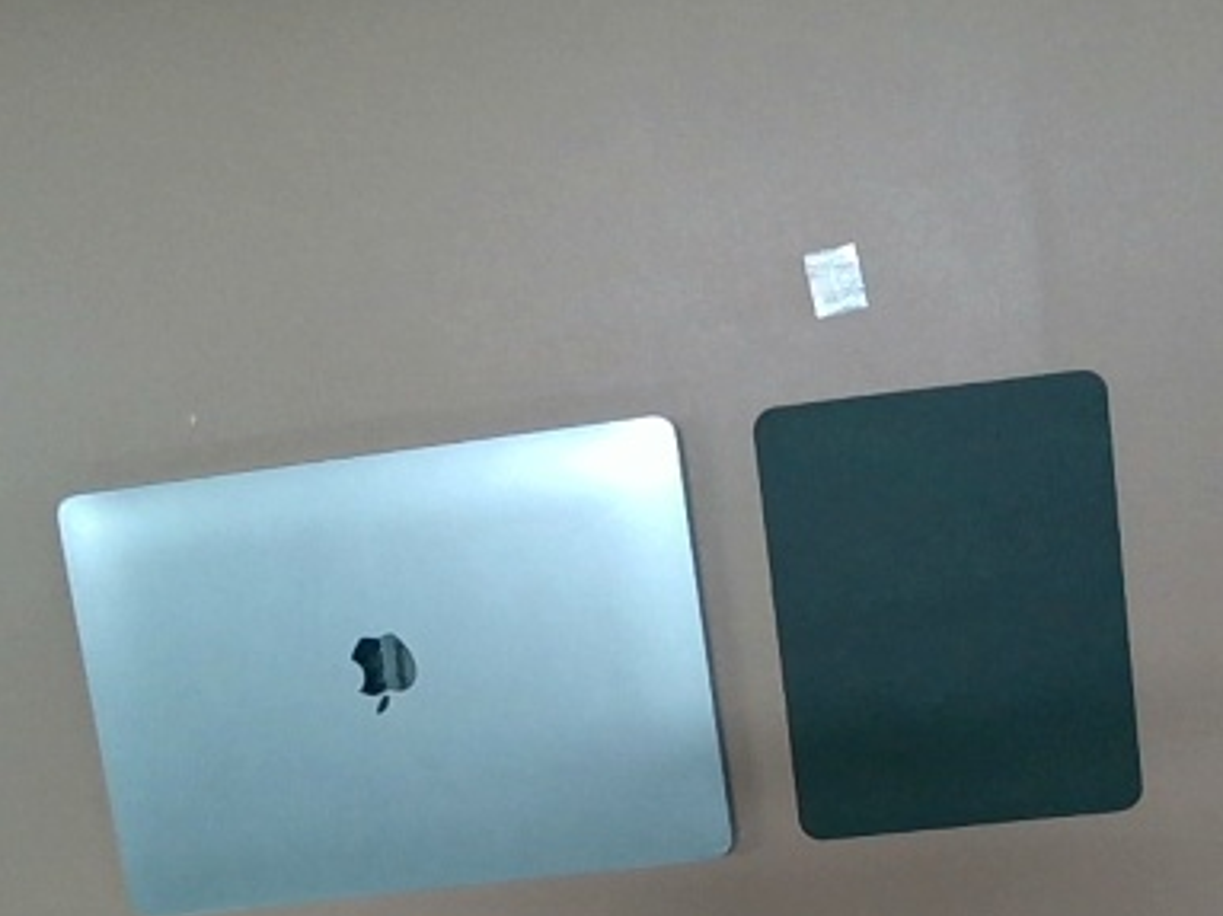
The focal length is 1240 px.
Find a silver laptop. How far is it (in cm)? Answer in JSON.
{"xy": [384, 671], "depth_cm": 59.0}
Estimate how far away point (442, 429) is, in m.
0.585
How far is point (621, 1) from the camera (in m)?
0.556
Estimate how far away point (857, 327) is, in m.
0.567
